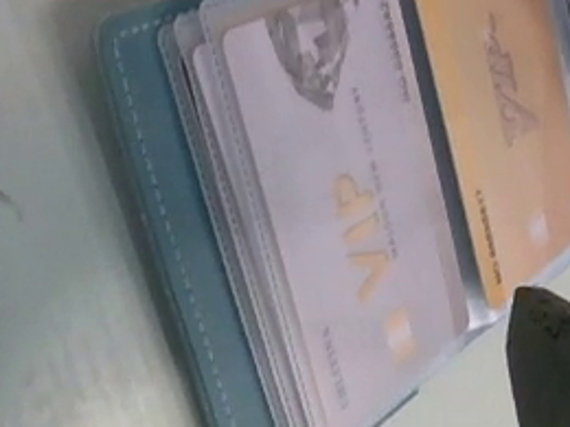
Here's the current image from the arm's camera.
> Does point x=47, y=283 lie farther from the camera than point x=406, y=187? True or false?
False
> From the camera, how far is point x=349, y=250? Tell me briefly.
I'd estimate 0.195 m.
> Give the depth of point x=430, y=274 relative to the camera. Tell me briefly.
Around 0.214 m.
